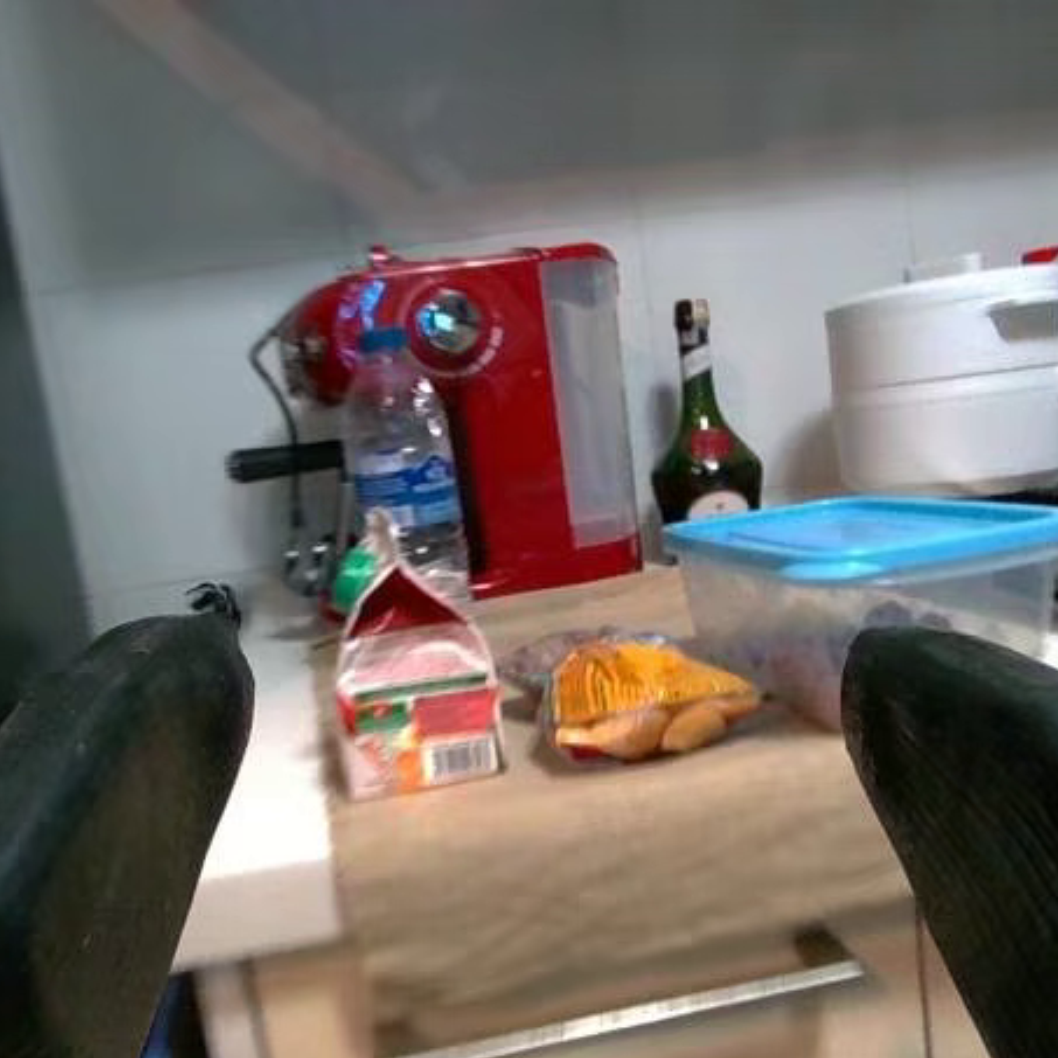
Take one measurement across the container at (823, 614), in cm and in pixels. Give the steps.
Real size ≈ 15.6 cm
Opposite edges: (697, 635), (1052, 578)
Size in the image = √((1052 - 697)² + (635 - 578)²) = 360 px
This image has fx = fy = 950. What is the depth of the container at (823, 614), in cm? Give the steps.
Depth = focal length · real size / size in the image = 950 · 15.6 / 360 = 41.2 cm
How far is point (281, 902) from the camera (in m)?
0.36
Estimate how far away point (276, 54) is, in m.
0.84
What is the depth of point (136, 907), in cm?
7.2
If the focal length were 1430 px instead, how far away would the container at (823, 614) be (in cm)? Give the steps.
Depth = focal length · real size / size in the image = 1430 · 15.6 / 360 = 62.0 cm
